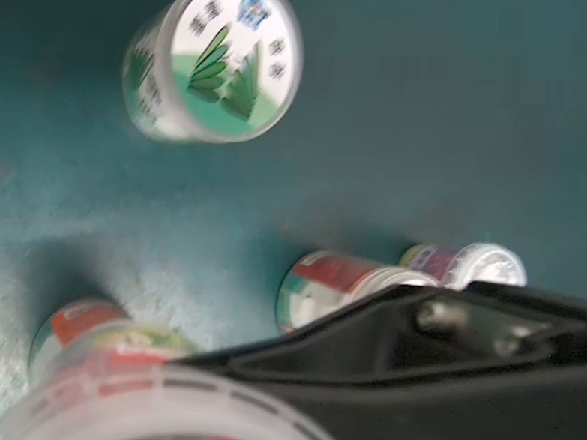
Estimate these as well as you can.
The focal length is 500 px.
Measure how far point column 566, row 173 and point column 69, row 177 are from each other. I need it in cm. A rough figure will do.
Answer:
49 cm
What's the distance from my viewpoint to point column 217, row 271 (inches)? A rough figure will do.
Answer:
15 in
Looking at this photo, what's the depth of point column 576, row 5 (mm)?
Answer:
580 mm
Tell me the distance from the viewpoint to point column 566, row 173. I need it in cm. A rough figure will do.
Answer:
60 cm
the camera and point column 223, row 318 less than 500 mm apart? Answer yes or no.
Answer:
Yes
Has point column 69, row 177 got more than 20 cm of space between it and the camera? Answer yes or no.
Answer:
Yes
